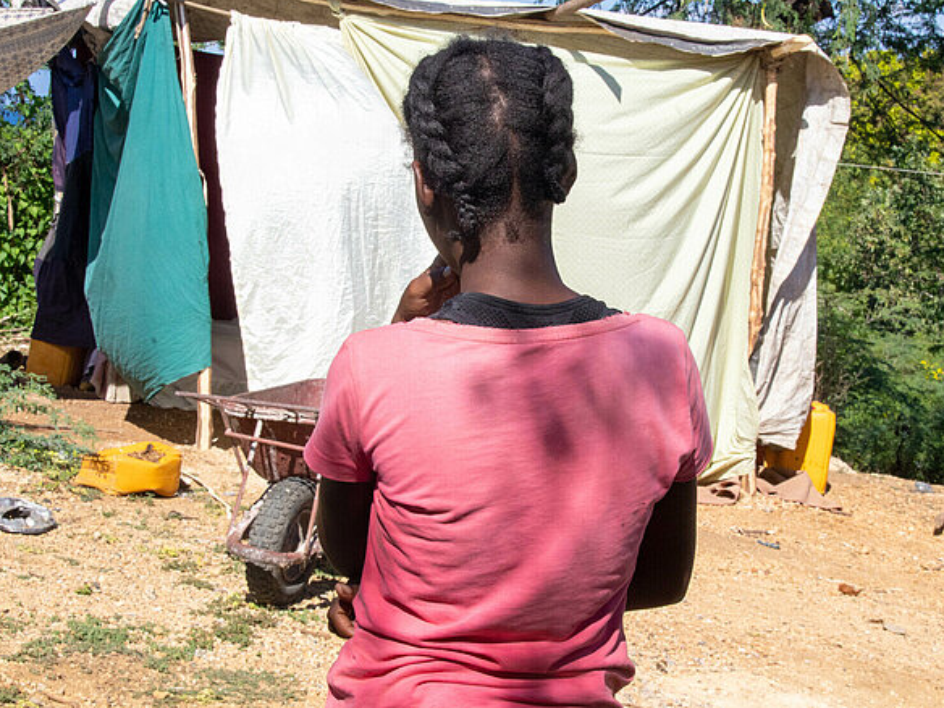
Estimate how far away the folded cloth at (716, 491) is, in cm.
726.2
